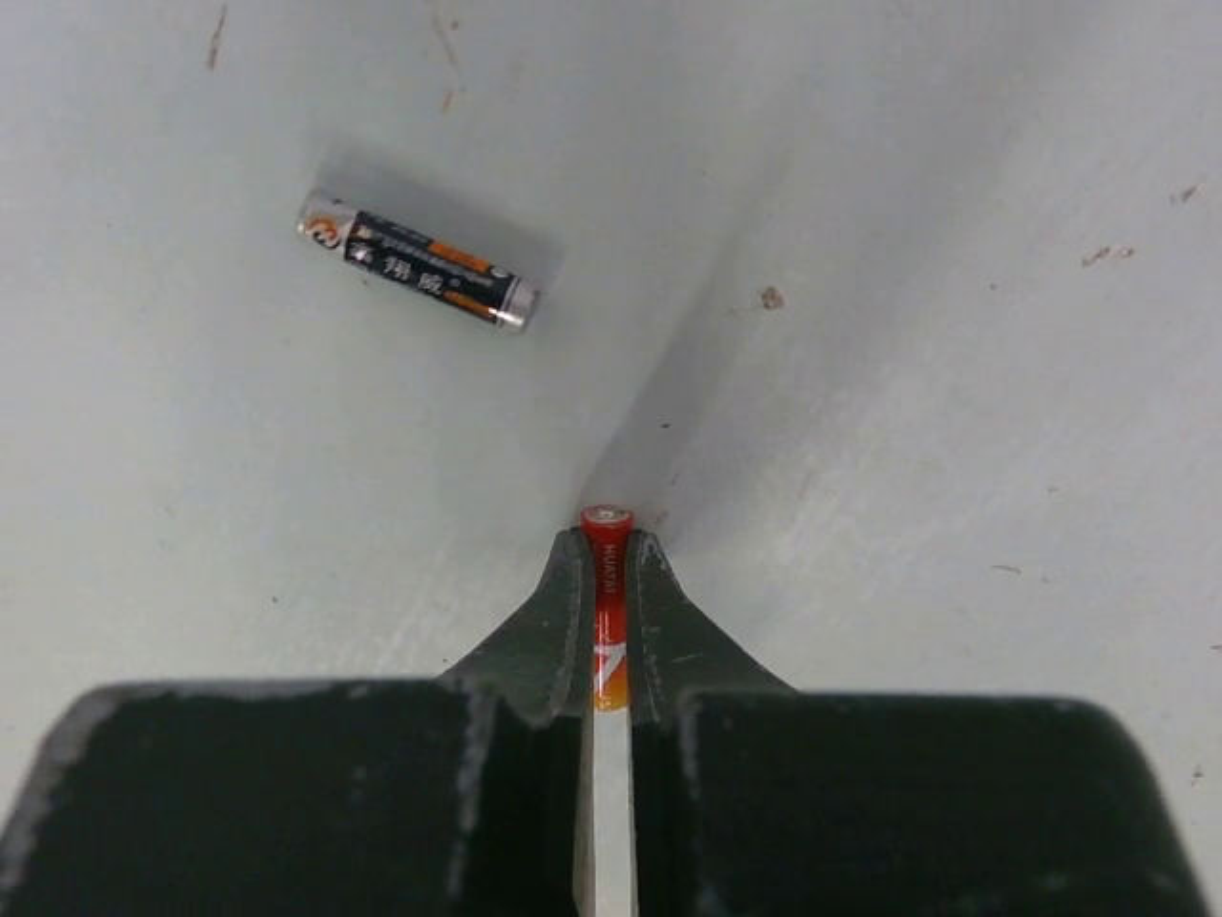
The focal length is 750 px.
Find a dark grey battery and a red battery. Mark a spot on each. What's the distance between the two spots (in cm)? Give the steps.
Dark grey battery: pixel (396, 253), depth ≈ 12.6 cm
Red battery: pixel (604, 524), depth ≈ 14.4 cm
Gap across the image ≈ 5.9 cm
Depth gap = 14.4 - 12.6 = 1.8 cm
Total distance = sqrt(gap across the image^2 + depth gap^2) = sqrt(5.9^2 + 1.8^2) = 6.2 cm
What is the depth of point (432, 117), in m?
0.127
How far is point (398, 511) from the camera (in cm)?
15.1
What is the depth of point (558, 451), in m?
0.146
